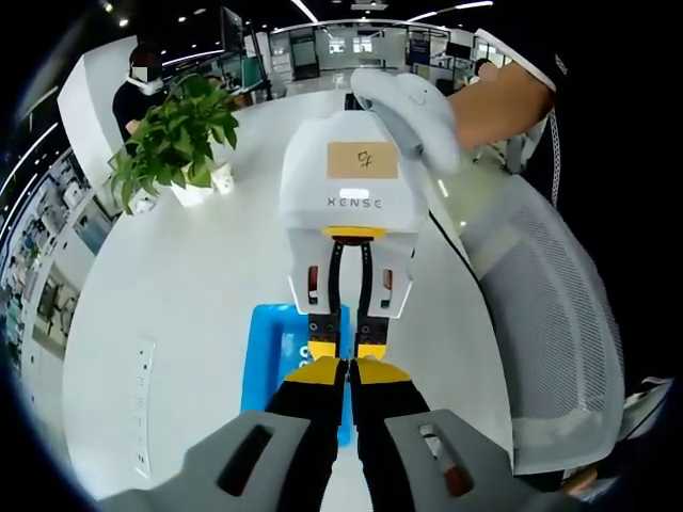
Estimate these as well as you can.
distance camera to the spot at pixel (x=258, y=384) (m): 0.231
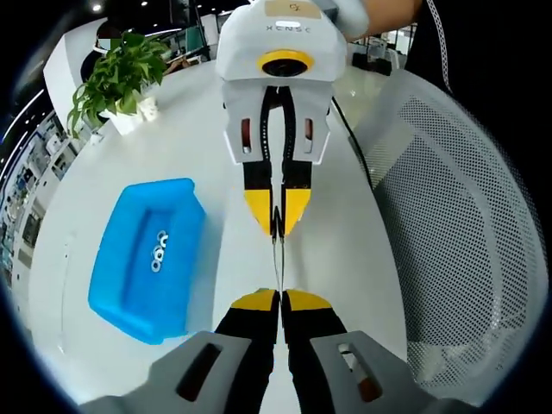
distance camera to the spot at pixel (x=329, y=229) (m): 0.192
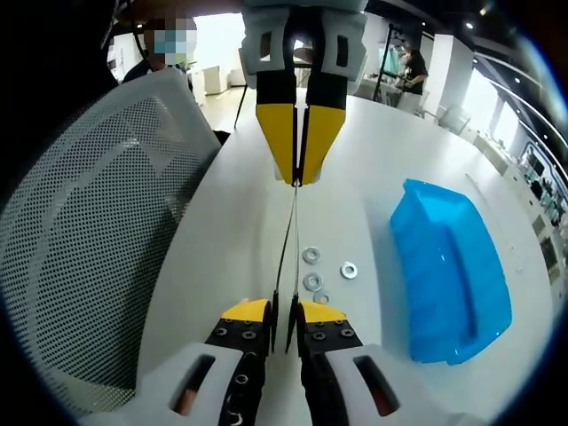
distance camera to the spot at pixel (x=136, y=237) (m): 0.142
